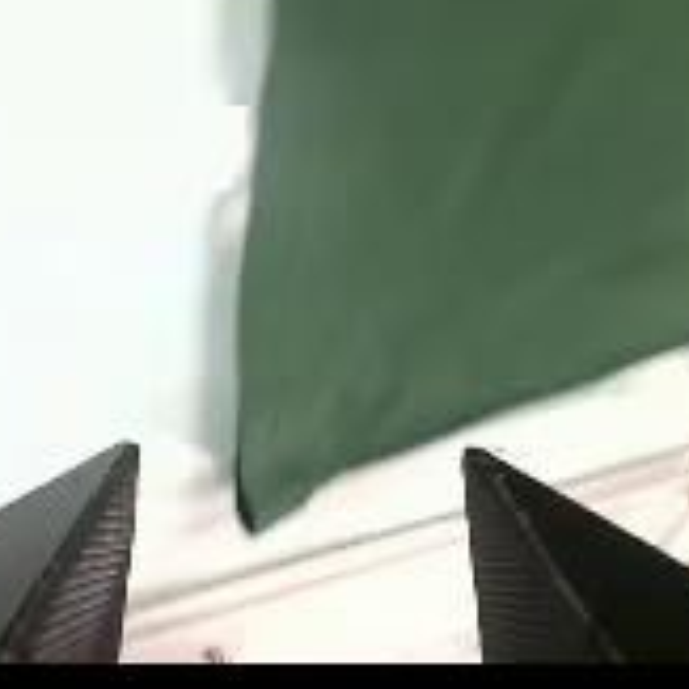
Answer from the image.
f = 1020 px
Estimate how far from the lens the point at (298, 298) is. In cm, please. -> 28.0 centimeters
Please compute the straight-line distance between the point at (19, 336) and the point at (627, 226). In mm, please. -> 196 millimeters
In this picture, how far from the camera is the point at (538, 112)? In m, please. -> 0.274 meters
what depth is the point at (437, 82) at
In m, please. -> 0.248 meters
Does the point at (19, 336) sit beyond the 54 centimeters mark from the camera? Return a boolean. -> false
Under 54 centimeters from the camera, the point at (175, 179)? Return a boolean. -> true
